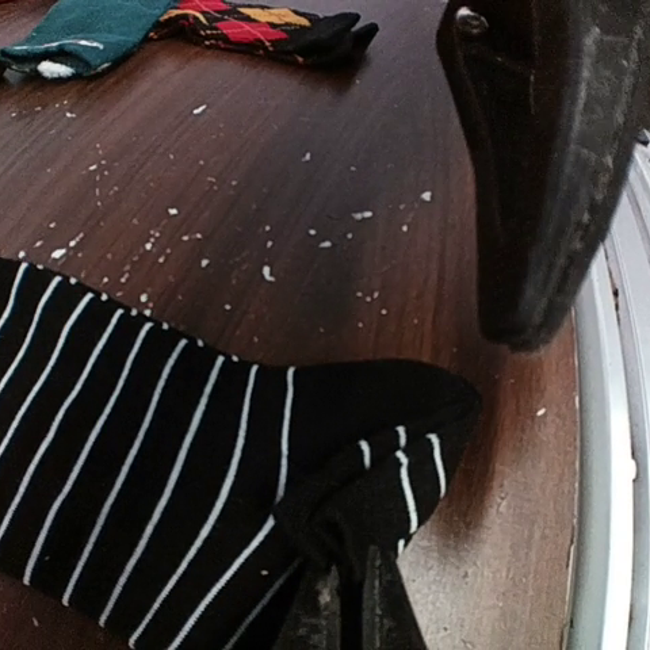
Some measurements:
From the camera's perspective on the wrist, up or down to point at the teal sock at (x=83, y=37)? -> Up
how far left-right is the argyle sock at (x=282, y=34) relative to the hand
Use inches. -> Left 1.7in
Moving forward 10in along where it's aimed, does the hand stay short of the teal sock at (x=83, y=37)? (yes/no) -> No
How far away along the pointing direction is the argyle sock at (x=282, y=34) from the gripper fingertips? Use inches. -> Approx. 9.0in
